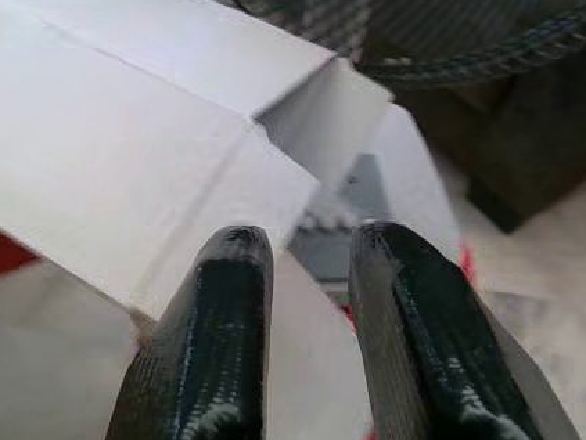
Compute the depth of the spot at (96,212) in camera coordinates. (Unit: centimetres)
Roughly 12.7 centimetres from the viewpoint.
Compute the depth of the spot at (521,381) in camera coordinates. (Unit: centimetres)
Roughly 6.3 centimetres from the viewpoint.
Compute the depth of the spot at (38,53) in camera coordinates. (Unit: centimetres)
Roughly 15.1 centimetres from the viewpoint.
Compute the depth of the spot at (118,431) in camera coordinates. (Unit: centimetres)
Roughly 6.2 centimetres from the viewpoint.
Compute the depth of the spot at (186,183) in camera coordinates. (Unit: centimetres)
Roughly 12.5 centimetres from the viewpoint.
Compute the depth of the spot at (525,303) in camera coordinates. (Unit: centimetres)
Roughly 105.8 centimetres from the viewpoint.
